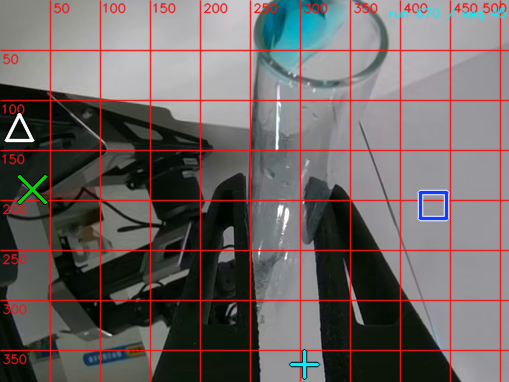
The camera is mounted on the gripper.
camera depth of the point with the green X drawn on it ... 22.5 inches
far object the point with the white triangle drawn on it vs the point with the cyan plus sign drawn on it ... The point with the cyan plus sign drawn on it
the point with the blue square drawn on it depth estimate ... 30.7 inches
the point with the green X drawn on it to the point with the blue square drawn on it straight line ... 25.5 inches
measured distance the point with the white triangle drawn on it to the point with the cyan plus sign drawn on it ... 27.4 inches
